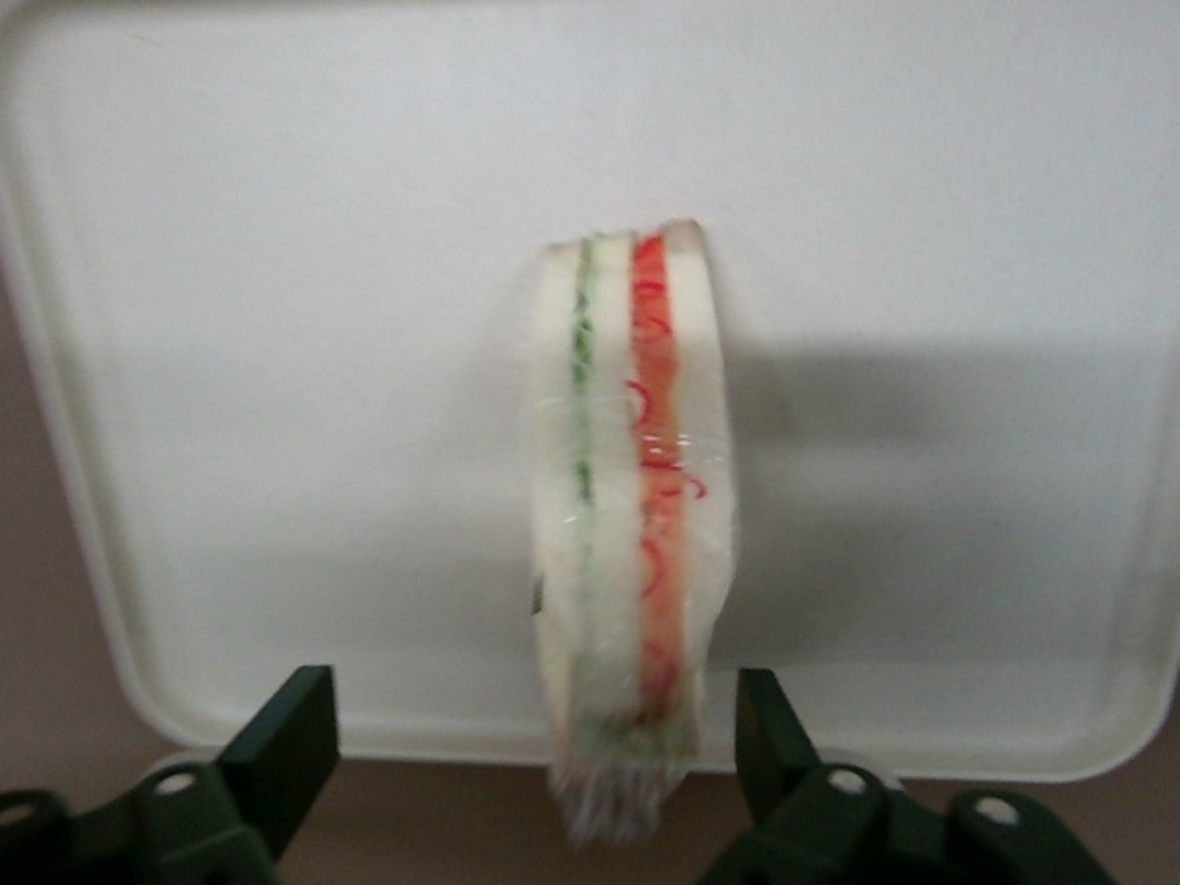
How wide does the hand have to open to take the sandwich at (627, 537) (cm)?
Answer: Around 4.9 centimeters
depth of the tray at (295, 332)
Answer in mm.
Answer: Around 236 millimeters
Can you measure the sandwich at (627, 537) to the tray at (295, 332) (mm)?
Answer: Around 141 millimeters
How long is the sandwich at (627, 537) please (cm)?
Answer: Around 16.6 centimeters
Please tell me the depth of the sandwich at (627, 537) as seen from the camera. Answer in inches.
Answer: Around 6.5 inches
